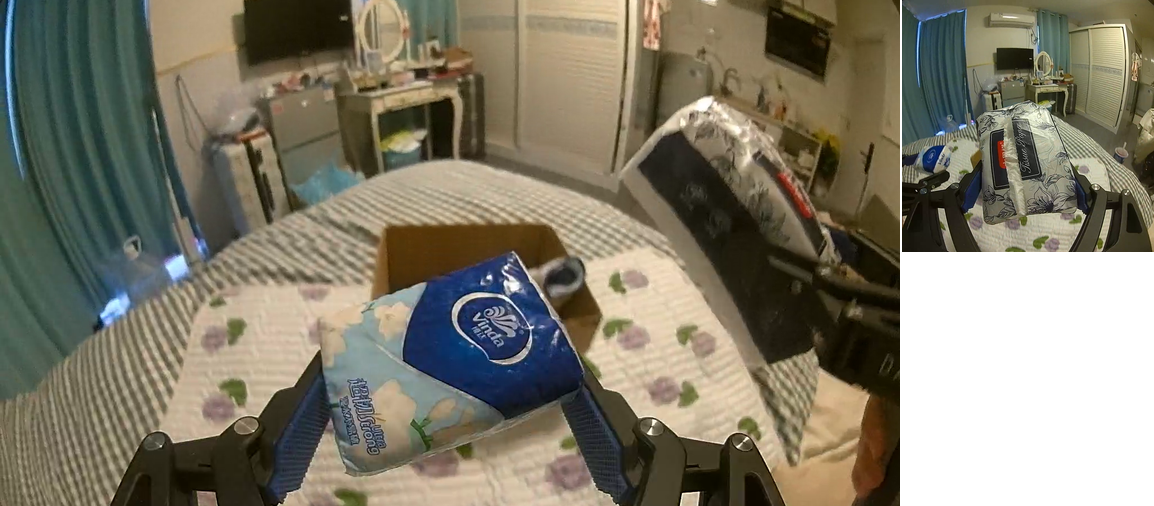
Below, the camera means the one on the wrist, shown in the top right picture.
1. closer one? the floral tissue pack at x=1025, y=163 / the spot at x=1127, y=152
floral tissue pack at x=1025, y=163
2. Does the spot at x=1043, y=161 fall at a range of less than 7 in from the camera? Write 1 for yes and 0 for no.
1
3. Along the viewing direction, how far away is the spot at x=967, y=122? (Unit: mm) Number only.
2010
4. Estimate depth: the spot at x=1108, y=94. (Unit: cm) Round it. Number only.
181
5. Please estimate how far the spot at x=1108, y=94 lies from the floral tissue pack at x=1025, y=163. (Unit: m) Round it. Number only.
2.37
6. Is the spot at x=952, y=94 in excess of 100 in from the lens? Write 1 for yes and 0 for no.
0
